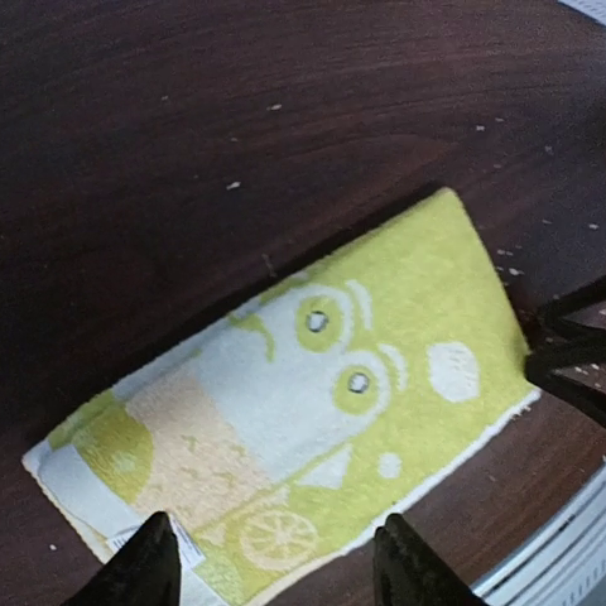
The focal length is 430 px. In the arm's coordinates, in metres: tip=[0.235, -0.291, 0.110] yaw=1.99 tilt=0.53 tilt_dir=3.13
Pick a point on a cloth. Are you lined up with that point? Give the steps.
Cloth: at (330, 400)
Going straight down, the gripper lands at: (228, 449)
Gap right in the picture: about 0.045 m
Gap up in the picture: about 0.020 m
Picture right, in the arm's axes = (cos(yaw), sin(yaw)) = (cos(1.99), sin(1.99)) = (-0.407, 0.913)
Picture up, in the arm's axes = (-sin(yaw), cos(yaw)) = (-0.913, -0.407)
Move = gap right * picture right + gap up * picture up = 0.045 * (-0.407, 0.913) + 0.020 * (-0.913, -0.407) = (-0.037, 0.033) m
New position = tip + move = (0.235, -0.291) + (-0.037, 0.033) = (0.198, -0.258) m
Distance to move = sqrt((-0.037)^2 + 0.033^2) = 0.050 m
Lined up (within 0.02 m)? 0.050 >= 0.02, so no
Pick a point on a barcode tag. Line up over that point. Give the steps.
Barcode tag: at (192, 556)
Going straight down, the gripper lands at: (228, 449)
Gap right in the picture: about -0.017 m
Gap up in the picture: about -0.053 m
Picture right, in the arm's axes = (cos(yaw), sin(yaw)) = (cos(1.99), sin(1.99)) = (-0.407, 0.913)
Picture up, in the arm's axes = (-sin(yaw), cos(yaw)) = (-0.913, -0.407)
Move = gap right * picture right + gap up * picture up = -0.017 * (-0.407, 0.913) + (-0.053) * (-0.913, -0.407) = (0.055, 0.006) m
New position = tip + move = (0.235, -0.291) + (0.055, 0.006) = (0.290, -0.285) m
Distance to move = sqrt(0.055^2 + 0.006^2) = 0.055 m
Lined up already (within 0.02 m)? 0.055 >= 0.02, so no
